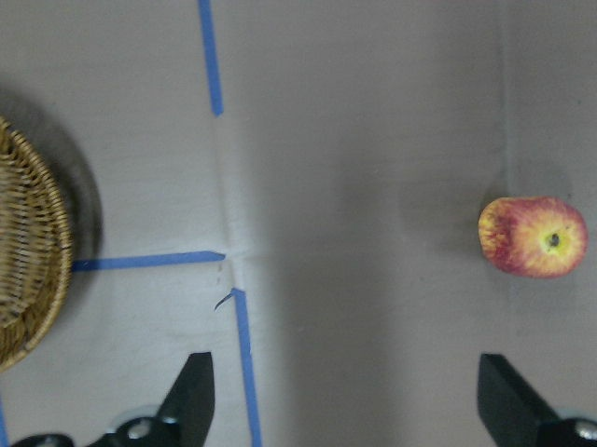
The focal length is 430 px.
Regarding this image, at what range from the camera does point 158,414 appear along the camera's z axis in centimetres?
11.4

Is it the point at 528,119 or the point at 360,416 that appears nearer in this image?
the point at 528,119

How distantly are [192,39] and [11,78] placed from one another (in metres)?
0.16

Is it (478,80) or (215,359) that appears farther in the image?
(215,359)

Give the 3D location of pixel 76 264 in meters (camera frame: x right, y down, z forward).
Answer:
(-0.197, 0.035, 0.380)

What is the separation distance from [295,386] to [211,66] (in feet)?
0.95

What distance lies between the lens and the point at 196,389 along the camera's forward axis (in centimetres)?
12.6

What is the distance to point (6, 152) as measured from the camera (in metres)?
0.35

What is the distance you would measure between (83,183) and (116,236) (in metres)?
0.05

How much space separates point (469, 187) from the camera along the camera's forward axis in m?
0.37

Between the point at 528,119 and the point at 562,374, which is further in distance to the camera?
the point at 562,374

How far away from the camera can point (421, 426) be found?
39.7 centimetres

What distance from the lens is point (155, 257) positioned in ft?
1.25

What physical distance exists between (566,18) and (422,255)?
22.8 cm

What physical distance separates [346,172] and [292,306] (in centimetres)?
12.7

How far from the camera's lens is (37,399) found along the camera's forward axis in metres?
0.40

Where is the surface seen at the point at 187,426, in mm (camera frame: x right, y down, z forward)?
(-31, 55, 118)

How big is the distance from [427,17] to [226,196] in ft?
0.73

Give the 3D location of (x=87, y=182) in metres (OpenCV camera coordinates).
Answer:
(-0.183, -0.037, 0.371)

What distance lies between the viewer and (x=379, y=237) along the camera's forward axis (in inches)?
14.79

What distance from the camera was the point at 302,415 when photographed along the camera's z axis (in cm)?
39.8
